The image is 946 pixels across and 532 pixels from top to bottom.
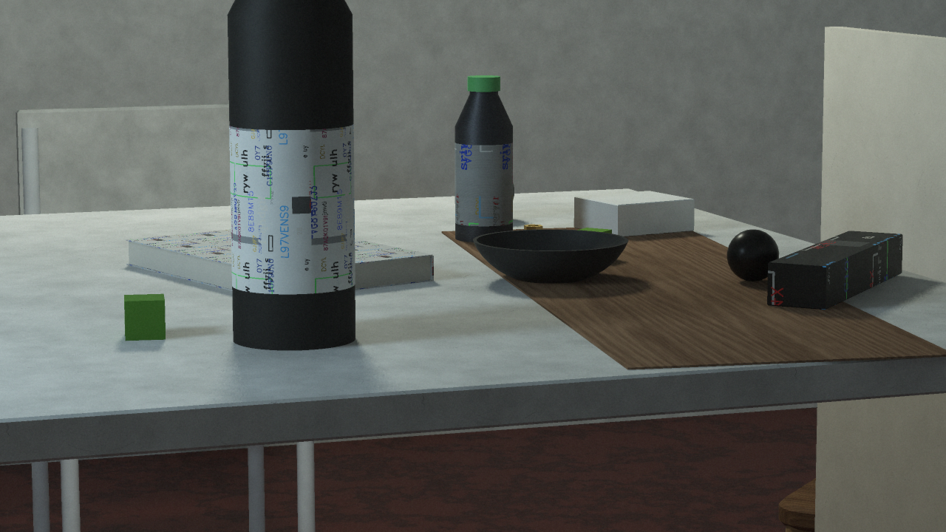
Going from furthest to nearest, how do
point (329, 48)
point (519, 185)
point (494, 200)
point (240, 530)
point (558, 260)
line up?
1. point (519, 185)
2. point (240, 530)
3. point (494, 200)
4. point (558, 260)
5. point (329, 48)

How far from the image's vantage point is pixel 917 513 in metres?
2.520

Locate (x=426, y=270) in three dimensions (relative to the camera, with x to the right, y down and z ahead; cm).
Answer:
(-3.8, 0.4, 197.3)

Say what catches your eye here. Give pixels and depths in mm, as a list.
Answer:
- bottle [483, 162]: 2175 mm
- box [635, 213]: 2222 mm

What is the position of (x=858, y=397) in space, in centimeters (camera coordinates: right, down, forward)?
(26.5, 9.1, 163.8)

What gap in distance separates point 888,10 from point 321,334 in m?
4.121

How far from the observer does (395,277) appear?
76.95 inches

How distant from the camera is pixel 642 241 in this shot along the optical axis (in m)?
2.193

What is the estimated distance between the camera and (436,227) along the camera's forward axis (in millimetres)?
2301

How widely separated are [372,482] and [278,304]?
3323 mm

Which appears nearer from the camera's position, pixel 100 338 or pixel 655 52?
pixel 100 338

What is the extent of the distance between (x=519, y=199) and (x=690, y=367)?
0.925m

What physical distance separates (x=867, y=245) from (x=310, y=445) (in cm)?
202.5

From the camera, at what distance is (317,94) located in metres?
1.648

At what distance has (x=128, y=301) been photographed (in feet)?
5.593

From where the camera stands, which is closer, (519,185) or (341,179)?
(341,179)

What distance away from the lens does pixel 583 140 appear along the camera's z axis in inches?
213.15

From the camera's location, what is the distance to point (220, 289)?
6.350 ft
